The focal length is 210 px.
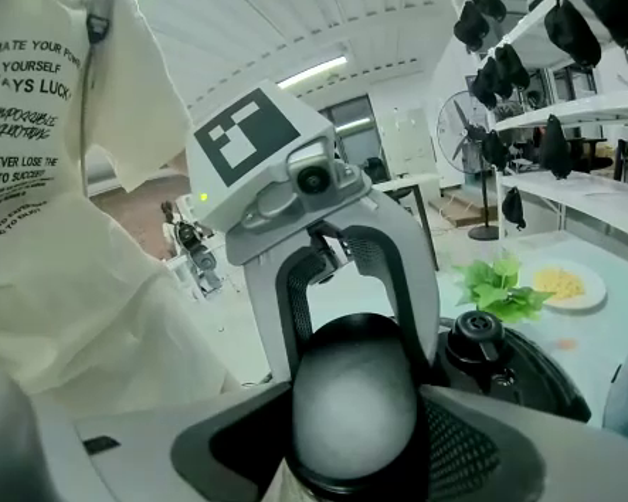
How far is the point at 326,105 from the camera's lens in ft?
13.807

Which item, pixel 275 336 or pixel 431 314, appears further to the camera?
pixel 275 336

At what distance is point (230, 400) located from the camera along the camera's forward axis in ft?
0.211

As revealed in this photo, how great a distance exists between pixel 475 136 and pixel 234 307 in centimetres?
308.6

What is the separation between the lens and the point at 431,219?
9.473 feet

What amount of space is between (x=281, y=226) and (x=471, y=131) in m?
2.224

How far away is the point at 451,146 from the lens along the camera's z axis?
3268 mm

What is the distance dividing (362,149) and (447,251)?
3.294m

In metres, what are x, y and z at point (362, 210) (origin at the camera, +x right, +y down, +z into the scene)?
(0.029, -0.025, 0.130)

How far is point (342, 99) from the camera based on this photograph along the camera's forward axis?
4.122m

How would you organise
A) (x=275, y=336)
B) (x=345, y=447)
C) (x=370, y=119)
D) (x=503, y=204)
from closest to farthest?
(x=345, y=447) → (x=275, y=336) → (x=503, y=204) → (x=370, y=119)

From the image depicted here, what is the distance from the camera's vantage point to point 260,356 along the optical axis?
146.8 centimetres

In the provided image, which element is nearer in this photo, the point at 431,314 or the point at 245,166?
the point at 431,314

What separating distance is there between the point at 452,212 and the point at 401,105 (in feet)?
8.029

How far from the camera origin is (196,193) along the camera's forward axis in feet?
0.422

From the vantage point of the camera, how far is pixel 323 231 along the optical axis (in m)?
0.147

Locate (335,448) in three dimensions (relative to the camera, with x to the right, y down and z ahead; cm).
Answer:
(0.5, 7.3, 5.9)

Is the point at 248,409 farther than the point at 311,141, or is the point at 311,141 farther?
the point at 311,141

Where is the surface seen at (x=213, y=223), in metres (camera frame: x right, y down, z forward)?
(-0.063, -0.018, 0.135)

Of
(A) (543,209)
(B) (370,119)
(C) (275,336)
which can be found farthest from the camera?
(B) (370,119)

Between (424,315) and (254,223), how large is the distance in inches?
4.50

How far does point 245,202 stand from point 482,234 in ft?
7.907

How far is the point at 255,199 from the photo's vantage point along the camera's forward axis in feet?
0.456
